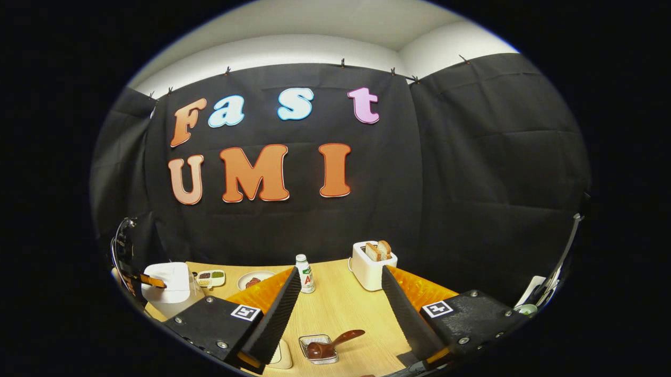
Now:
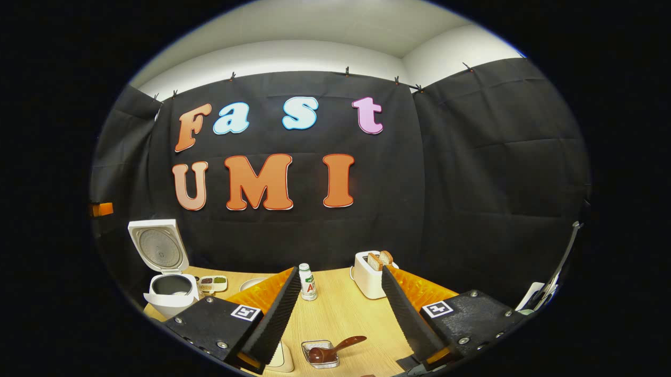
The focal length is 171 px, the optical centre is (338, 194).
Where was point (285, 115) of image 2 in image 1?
[280, 106]
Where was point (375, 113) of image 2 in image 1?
[372, 103]
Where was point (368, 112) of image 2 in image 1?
[364, 102]
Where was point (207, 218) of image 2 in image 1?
[203, 212]
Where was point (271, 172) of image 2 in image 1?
[266, 163]
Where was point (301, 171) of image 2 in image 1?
[296, 161]
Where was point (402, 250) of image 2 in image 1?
[400, 239]
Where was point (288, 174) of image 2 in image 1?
[284, 165]
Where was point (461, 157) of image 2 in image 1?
[459, 146]
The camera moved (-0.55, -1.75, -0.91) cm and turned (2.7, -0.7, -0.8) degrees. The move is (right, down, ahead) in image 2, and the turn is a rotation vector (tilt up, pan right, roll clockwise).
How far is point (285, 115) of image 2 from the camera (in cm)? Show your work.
In image 1: (280, 106)
Lens distortion: too large to triangulate
Estimated depth ≈ 78.1 cm
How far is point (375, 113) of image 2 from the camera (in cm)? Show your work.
In image 1: (372, 103)
Lens distortion: too large to triangulate
Estimated depth ≈ 91.6 cm
